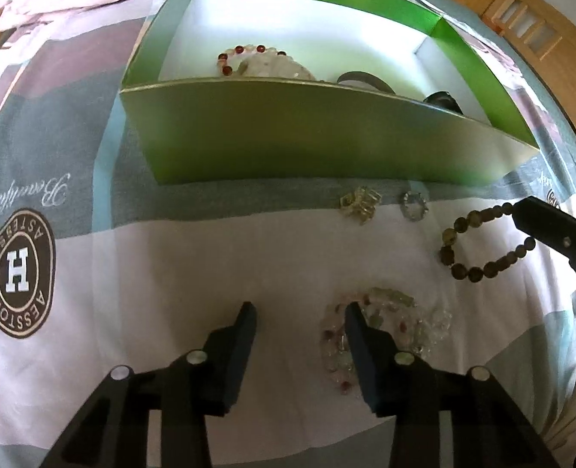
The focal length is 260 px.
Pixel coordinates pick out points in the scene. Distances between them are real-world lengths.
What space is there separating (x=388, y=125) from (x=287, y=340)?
4.52 inches

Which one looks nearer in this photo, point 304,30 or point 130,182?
point 130,182

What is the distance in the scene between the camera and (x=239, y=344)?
0.086m

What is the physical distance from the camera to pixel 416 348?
0.431ft

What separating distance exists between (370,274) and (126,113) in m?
0.142

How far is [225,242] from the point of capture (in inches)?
5.16

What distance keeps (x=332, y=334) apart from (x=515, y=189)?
0.248 meters

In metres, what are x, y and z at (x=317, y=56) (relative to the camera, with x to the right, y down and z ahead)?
(0.025, -0.161, 0.199)

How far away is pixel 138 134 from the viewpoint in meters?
0.093

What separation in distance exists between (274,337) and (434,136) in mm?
134

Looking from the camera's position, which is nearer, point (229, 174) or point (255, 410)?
point (255, 410)

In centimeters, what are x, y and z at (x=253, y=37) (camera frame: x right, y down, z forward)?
(-3.4, -18.2, 19.4)

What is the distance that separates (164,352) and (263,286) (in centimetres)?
6.0

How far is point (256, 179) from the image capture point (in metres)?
0.146

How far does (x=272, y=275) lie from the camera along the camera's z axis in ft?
0.428

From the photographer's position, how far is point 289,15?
0.661 feet

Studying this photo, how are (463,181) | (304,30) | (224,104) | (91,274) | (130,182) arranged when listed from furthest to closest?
(304,30) → (463,181) → (130,182) → (91,274) → (224,104)

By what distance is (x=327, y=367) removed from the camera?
0.393 ft

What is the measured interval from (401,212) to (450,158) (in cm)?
5.1

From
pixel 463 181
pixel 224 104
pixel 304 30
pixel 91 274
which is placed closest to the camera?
pixel 224 104

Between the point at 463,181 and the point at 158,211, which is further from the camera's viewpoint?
the point at 463,181

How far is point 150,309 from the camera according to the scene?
0.368ft

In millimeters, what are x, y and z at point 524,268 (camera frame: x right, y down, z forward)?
(225, 31, 175)
